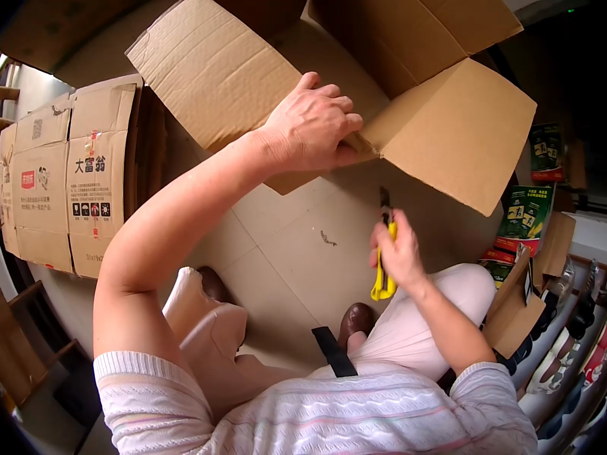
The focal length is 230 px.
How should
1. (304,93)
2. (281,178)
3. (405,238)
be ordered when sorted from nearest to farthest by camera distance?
1. (304,93)
2. (405,238)
3. (281,178)

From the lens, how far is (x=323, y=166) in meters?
0.23

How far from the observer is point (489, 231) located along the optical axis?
0.65m

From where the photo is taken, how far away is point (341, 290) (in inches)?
24.08

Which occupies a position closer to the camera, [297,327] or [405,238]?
[405,238]

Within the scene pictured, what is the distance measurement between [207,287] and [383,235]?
0.43 meters

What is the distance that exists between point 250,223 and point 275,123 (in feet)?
1.23

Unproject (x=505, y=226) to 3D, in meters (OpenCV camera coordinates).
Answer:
(0.754, 0.004, 0.631)

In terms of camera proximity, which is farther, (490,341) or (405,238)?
(490,341)

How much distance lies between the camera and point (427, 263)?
66.4 centimetres

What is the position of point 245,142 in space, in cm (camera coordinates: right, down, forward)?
(-5.4, -7.9, 20.2)

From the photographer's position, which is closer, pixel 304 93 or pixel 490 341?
pixel 304 93

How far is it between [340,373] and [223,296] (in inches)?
14.12

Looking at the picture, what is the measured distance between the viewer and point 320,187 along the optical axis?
570mm

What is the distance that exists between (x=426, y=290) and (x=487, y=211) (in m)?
0.14

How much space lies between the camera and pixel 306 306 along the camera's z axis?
0.61m

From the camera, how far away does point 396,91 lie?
0.48 metres

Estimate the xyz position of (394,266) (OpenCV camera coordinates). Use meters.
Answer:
(0.123, 0.054, 0.298)

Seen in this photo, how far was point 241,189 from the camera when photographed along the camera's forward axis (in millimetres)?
201

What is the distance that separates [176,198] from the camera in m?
0.18

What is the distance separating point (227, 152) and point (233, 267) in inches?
16.61

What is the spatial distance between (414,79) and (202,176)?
0.50 metres

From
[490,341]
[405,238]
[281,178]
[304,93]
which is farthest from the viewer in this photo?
[490,341]
